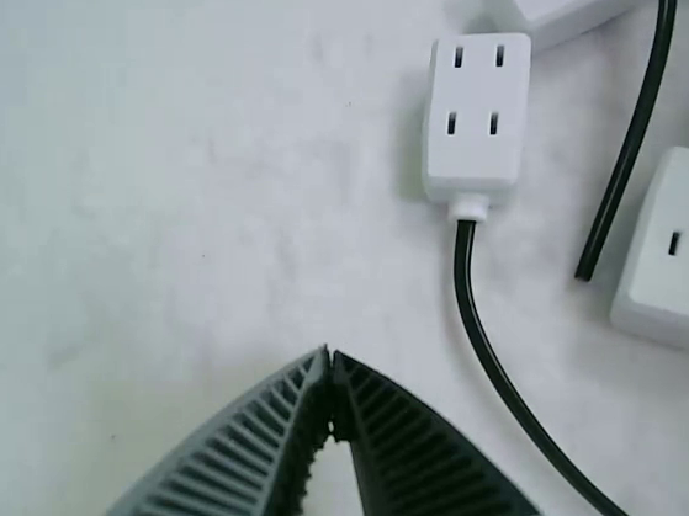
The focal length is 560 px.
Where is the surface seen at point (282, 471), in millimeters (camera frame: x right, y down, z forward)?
(-10, 35, 92)

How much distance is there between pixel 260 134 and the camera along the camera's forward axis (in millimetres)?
201

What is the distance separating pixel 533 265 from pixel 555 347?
25mm

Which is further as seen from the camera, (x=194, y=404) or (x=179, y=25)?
(x=179, y=25)

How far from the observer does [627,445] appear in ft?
0.453

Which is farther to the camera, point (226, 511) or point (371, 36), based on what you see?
point (371, 36)

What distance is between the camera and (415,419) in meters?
0.104

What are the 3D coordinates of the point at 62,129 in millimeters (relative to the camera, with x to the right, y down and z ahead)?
(-112, -51, 226)

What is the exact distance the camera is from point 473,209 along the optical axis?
0.163m

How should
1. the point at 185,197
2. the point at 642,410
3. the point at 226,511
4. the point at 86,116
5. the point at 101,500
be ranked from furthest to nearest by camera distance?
the point at 86,116 → the point at 185,197 → the point at 101,500 → the point at 642,410 → the point at 226,511

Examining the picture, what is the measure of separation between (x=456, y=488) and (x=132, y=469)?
0.390ft

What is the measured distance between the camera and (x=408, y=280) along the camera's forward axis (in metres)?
0.168

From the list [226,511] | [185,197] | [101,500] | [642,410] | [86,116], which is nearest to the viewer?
[226,511]

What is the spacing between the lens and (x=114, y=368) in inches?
7.16

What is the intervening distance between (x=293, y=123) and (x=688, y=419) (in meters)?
0.150

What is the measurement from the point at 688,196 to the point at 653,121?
40 mm

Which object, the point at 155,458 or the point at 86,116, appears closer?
the point at 155,458

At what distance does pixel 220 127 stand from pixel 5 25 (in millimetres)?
133

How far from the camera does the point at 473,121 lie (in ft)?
0.527

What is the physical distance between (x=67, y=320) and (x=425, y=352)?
122mm

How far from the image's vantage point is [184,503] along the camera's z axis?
0.277 ft

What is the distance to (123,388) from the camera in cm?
17.9

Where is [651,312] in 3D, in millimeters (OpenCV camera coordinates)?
(74, 13, 132)
